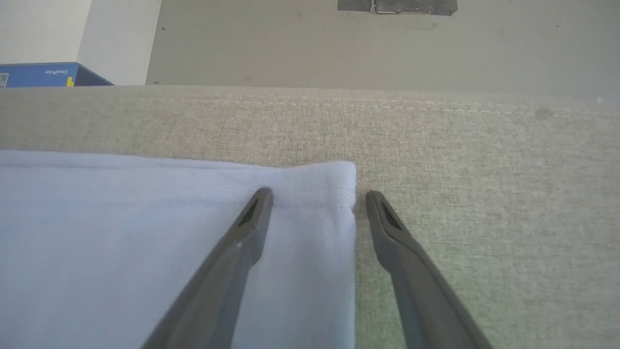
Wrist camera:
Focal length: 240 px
Say whether the spot at pixel (554, 286) is located less than 160 millimetres from the camera that shot this. True or false?
=> true
What's the camera's distance to the spot at pixel (564, 236)? Reply in plain English.
=> The distance from the camera to the spot at pixel (564, 236) is 109 millimetres.
Say how far the spot at pixel (554, 286) is from the spot at pixel (515, 277). Reply in plain English.
=> The direct distance between the spot at pixel (554, 286) and the spot at pixel (515, 277) works out to 17 millimetres.
How far apart are the spot at pixel (575, 215) and the spot at pixel (576, 209) in real space, point to point? Reply in plain English.
=> From the spot at pixel (575, 215) to the spot at pixel (576, 209) it is 3 millimetres.
Could you tell me how far apart the spot at pixel (562, 260) and the spot at pixel (502, 229) really are? Reply in plain English.
=> The actual distance between the spot at pixel (562, 260) and the spot at pixel (502, 229) is close to 31 millimetres.
